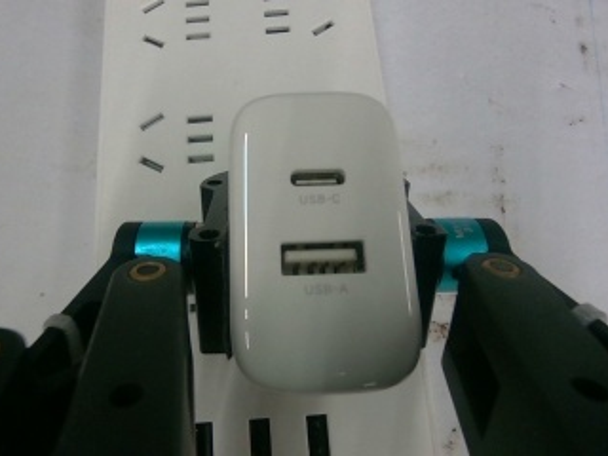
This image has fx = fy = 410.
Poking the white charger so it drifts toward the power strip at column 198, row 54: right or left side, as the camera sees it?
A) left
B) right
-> B)
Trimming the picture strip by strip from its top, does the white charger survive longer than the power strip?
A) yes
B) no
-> A)
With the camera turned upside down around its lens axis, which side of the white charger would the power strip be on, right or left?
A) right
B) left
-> A)
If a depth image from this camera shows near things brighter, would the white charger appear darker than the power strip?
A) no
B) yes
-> A)
